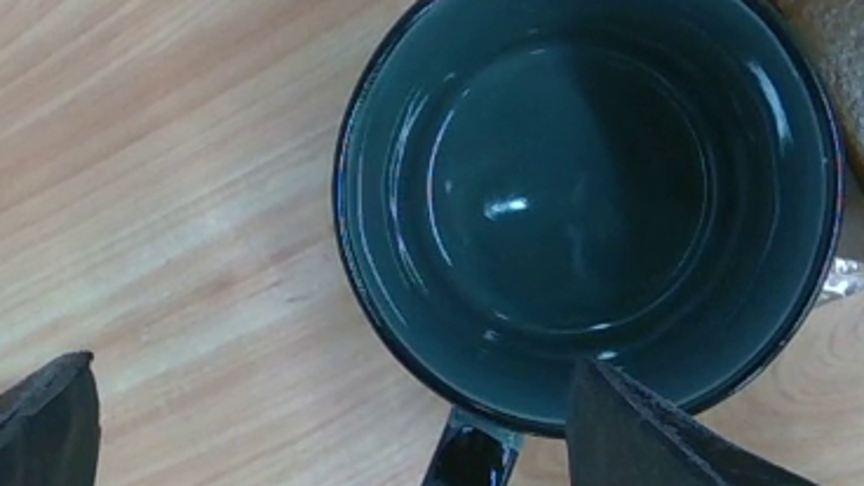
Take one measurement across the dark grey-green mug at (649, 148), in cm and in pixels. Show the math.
Real size ≈ 8.8 cm
Opposite edges: (370, 319), (801, 56)
Size in pixels = √((801 − 370)² + (319 − 56)²) = 505 px
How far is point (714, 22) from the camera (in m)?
0.185
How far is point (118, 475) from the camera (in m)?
0.303
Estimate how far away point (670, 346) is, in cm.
21.1
